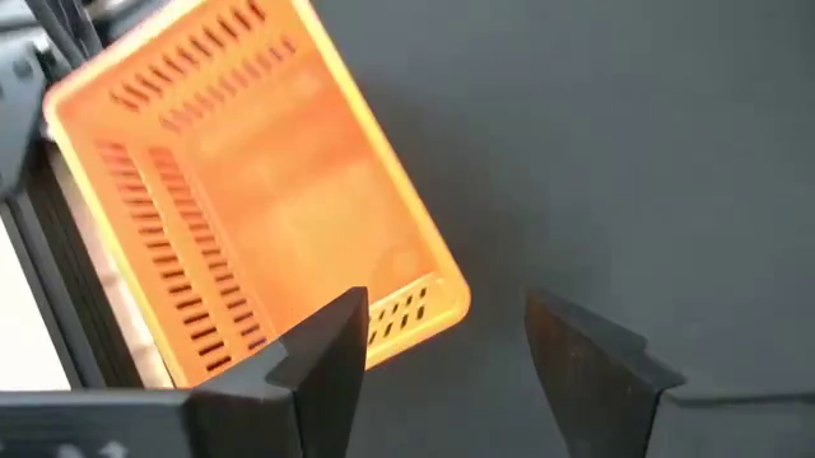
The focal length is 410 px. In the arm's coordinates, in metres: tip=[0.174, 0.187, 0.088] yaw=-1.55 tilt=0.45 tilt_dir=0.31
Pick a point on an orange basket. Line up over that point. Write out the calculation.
Orange basket: at (259, 210)
Where the gripper would land: (454, 296)
Gap right in the image ≈ -0.104 m
Gap up in the image ≈ 0.040 m
Image right, in the arm's axes = (cos(yaw), sin(yaw)) = (cos(-1.55), sin(-1.55)) = (0.021, -1.000)
Image up, in the arm's axes = (-sin(yaw), cos(yaw)) = (1.000, 0.021)
Move = gap right × image right + gap up × image up = -0.104 × (0.021, -1.000) + 0.040 × (1.000, 0.021) = (0.038, 0.105) m
Goal = tip + move = (0.174, 0.187) + (0.038, 0.105) = (0.212, 0.292) m
Length of the move = √(0.038² + 0.105²) = 0.112 m
Lined up already (within 0.02 m)? 0.112 ≥ 0.02, so no
